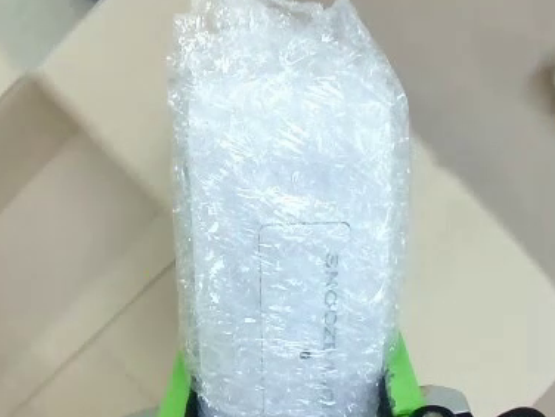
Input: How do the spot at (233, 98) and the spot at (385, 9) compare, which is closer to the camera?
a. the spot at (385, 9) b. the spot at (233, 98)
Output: b. the spot at (233, 98)
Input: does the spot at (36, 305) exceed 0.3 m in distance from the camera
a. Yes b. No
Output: a. Yes
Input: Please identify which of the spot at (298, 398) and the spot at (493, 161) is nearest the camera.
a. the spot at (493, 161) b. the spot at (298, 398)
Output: b. the spot at (298, 398)
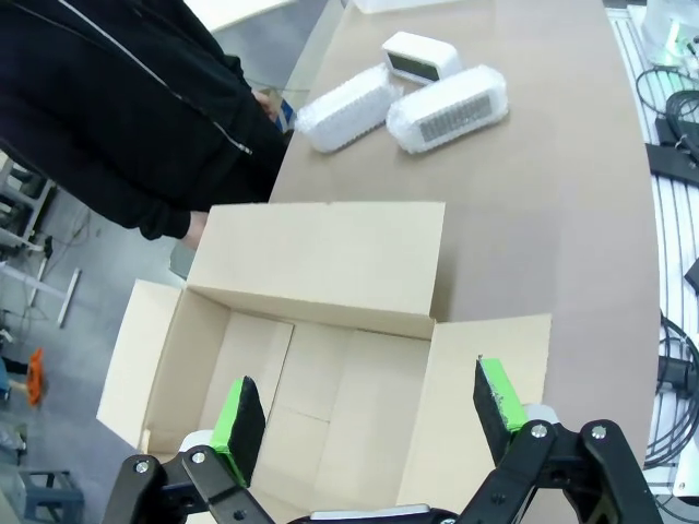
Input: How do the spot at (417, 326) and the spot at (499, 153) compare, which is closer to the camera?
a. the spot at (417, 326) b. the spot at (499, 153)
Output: a. the spot at (417, 326)
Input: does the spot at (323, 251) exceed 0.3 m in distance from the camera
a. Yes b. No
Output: a. Yes
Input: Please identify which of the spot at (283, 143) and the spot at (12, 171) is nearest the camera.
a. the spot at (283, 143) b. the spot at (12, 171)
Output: a. the spot at (283, 143)
